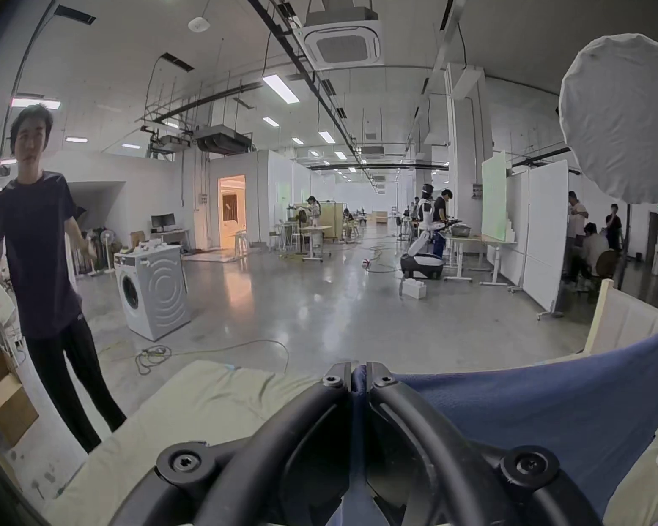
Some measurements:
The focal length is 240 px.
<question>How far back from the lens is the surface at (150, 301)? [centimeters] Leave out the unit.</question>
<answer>187.4</answer>
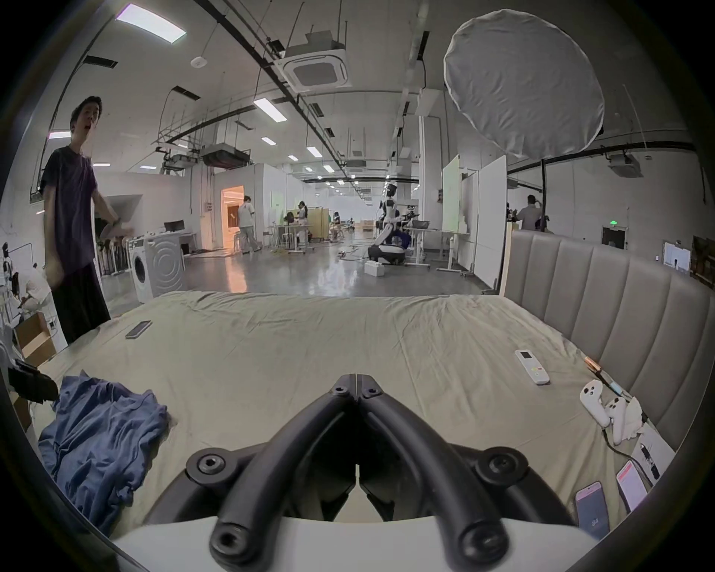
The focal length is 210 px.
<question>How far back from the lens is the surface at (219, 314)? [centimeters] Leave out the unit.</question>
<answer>73.4</answer>
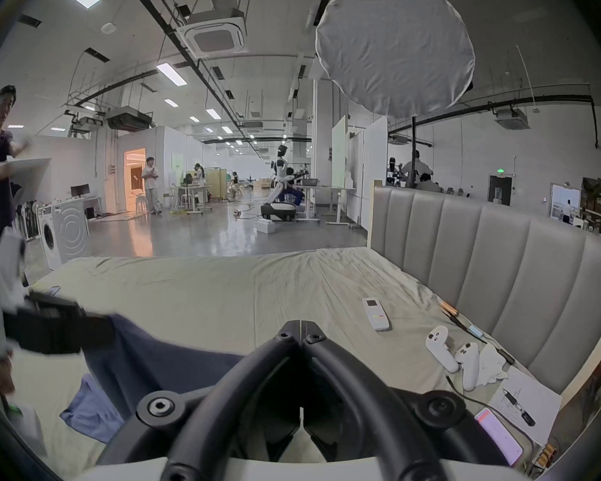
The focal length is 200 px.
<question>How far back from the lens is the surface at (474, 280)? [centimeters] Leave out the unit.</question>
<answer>43.7</answer>
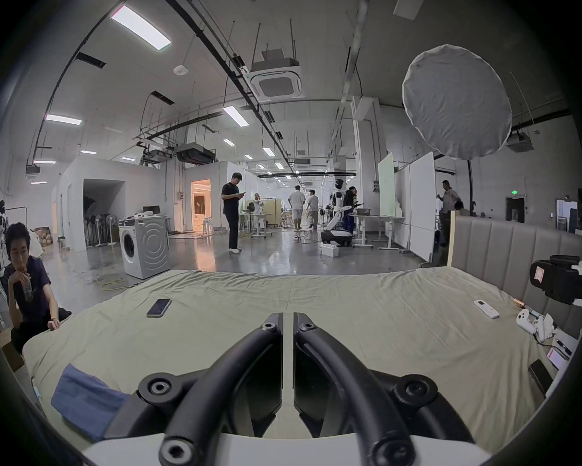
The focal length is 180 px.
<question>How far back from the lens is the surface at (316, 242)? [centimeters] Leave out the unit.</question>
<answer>452.6</answer>
